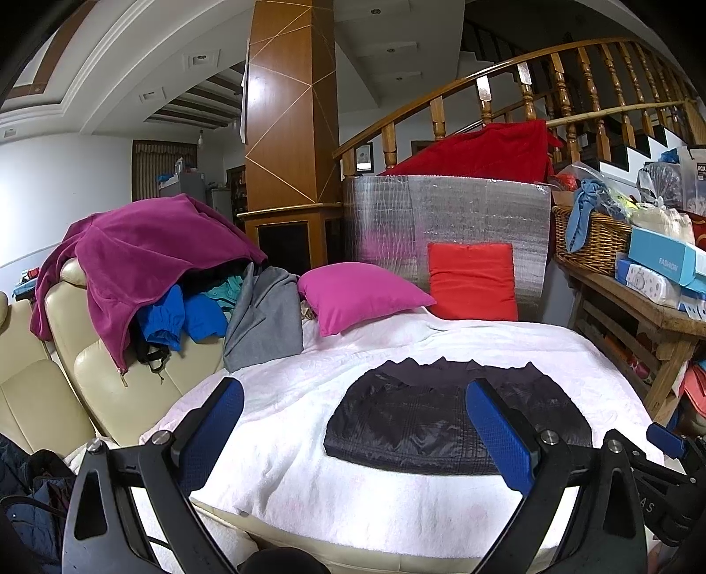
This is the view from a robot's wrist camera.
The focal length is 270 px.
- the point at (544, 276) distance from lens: 1072 mm
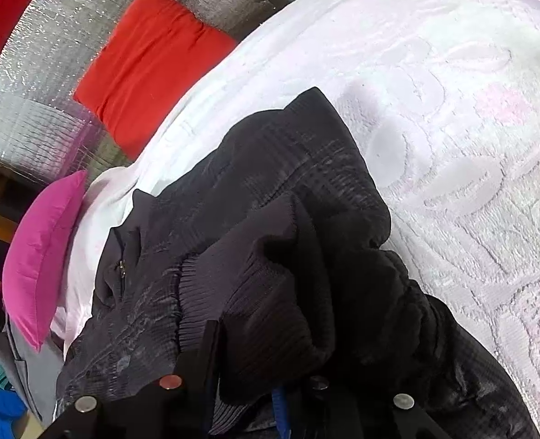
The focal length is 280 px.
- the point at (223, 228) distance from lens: 181 mm
